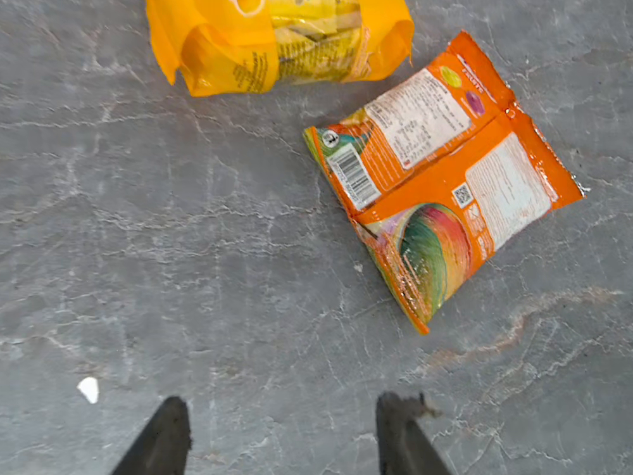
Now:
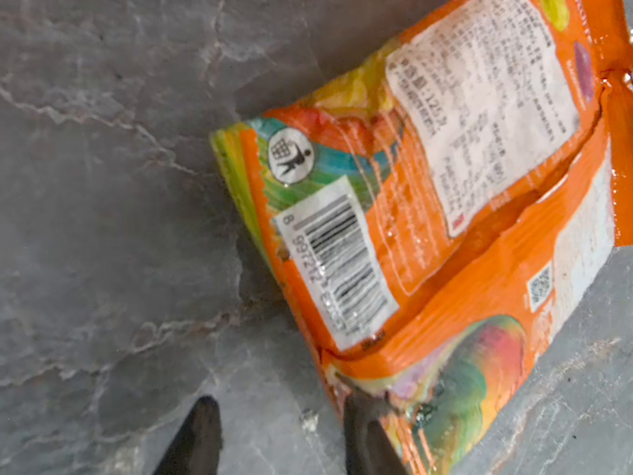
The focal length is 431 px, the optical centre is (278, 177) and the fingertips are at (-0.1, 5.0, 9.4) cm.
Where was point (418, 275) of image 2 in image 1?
[390, 183]
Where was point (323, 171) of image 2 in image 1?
[342, 142]
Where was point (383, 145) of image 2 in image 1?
[364, 132]
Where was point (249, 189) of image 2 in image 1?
[316, 149]
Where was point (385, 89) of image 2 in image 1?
[365, 114]
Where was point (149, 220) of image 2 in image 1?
[285, 169]
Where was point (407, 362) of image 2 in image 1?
[385, 215]
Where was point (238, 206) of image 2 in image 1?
[313, 155]
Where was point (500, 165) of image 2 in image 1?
[429, 142]
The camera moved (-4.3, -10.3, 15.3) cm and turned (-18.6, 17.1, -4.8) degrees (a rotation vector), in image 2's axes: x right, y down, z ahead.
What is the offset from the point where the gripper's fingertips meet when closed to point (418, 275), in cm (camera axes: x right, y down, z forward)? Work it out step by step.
Same point in image 1: (390, 183)
Lens distortion: small
Corrected for the turn = (390, 183) rotated by (18.6, -17.1, 4.8) degrees = (265, 44)
Parallax in y = 44 - 275 = -231 px
Pixels from centre = 44 - 177 = -133 px
Depth = (focal length * move down - pixels from centre * move ahead) / parallax = (431 * (-10.3) - (-133) * 15.3) / (-231) = (-4439.3 - (-2034.9)) / (-231) = -2404.4 / (-231) = 10.4 cm
Right of the camera ≈ 3.4 cm
Down from the camera ≈ 2.2 cm
Offset = (right, down, depth) - fingertips = (3.4, 2.2, 10.4) - (-0.1, 5.0, 9.4) = (3.5, -2.8, 1.0) cm
Between the fingers? no
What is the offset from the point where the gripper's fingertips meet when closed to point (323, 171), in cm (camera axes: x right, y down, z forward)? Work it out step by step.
Same point in image 1: (342, 142)
Lens distortion: small
Corrected for the turn = (342, 142) rotated by (18.6, -17.1, 4.8) degrees = (221, -8)
Parallax in y = -8 - 171 = -179 px
Pixels from centre = -8 - 177 = -185 px
Depth = (focal length * move down - pixels from centre * move ahead) / parallax = (431 * (-10.3) - (-185) * 15.3) / (-179) = (-4439.3 - (-2830.5)) / (-179) = -1608.8 / (-179) = 9.0 cm
Right of the camera = (x - centre x) * depth / focal length = (323 - 278) * 9.0 / 431 = 0.9 cm
Down from the camera = (y - centre y) * depth / focal length = (171 - 177) * 9.0 / 431 = -0.1 cm
Offset = (right, down, depth) - fingertips = (0.9, -0.1, 9.0) - (-0.1, 5.0, 9.4) = (1.0, -5.1, -0.4) cm
Between the fingers? no
